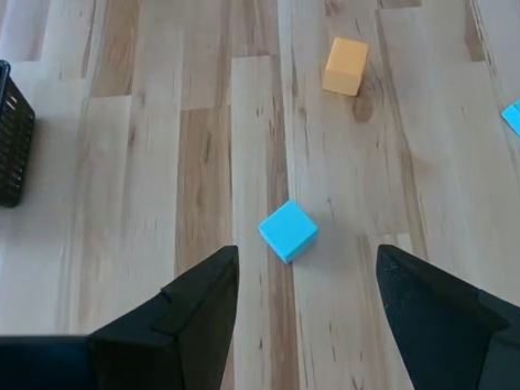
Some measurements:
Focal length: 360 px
Suppose the orange cube @ column 345, row 66 and a cup placed at the exact middle of the image trade positions. Which way does the orange cube @ column 345, row 66 travel, left or right? left
If each object's y is its pixel distance from the top edge of the image, which is nearer zero, the orange cube @ column 345, row 66 or the blue cube @ column 286, row 230? the orange cube
If a printed copy of the photo were rotated by 180 degrees twice, where would the orange cube @ column 345, row 66 be, right or left? right
